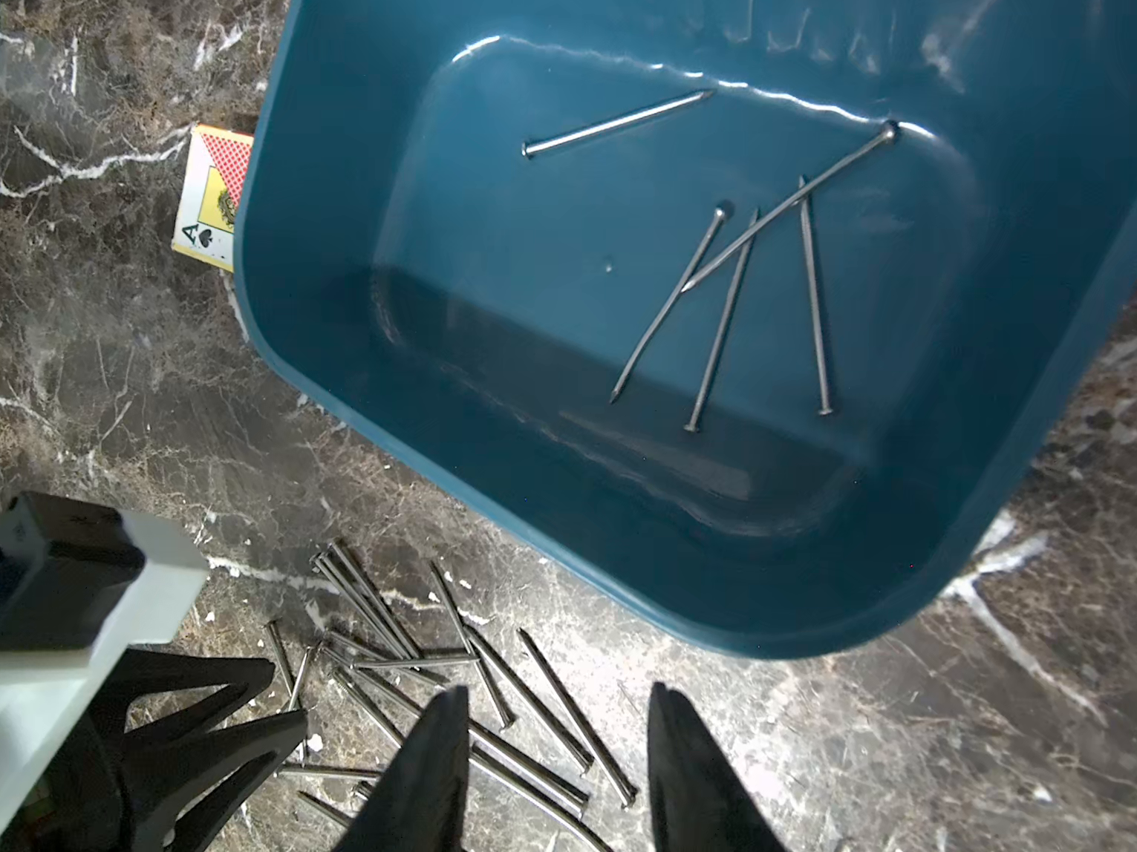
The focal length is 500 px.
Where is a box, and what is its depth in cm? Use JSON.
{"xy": [341, 199], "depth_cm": 21.3}
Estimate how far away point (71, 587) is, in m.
0.132
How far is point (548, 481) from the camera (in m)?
0.179
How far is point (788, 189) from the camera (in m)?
0.168
